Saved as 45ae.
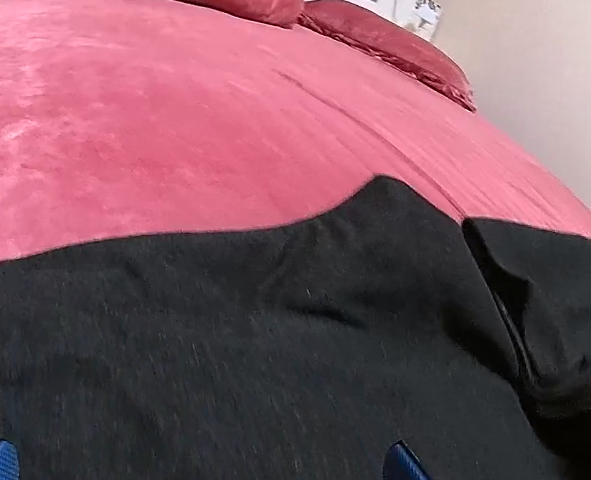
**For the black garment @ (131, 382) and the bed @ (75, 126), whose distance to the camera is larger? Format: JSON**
{"result": "bed"}

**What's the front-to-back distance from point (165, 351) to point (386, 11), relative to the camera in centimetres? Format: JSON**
{"result_cm": 195.0}

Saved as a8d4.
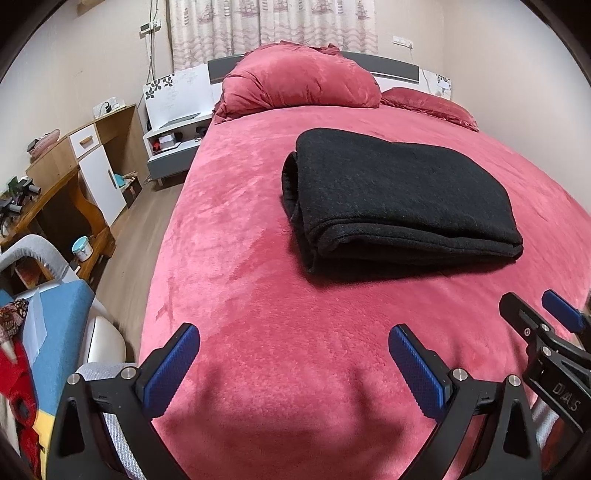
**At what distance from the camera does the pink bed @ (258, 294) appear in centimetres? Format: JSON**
{"result_cm": 21.1}

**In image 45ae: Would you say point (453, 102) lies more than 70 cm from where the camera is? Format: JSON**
{"result": true}

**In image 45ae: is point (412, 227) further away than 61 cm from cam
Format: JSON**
{"result": false}

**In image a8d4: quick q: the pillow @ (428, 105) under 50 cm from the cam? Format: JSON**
{"result": false}

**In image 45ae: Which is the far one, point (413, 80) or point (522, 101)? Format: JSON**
{"result": "point (522, 101)"}

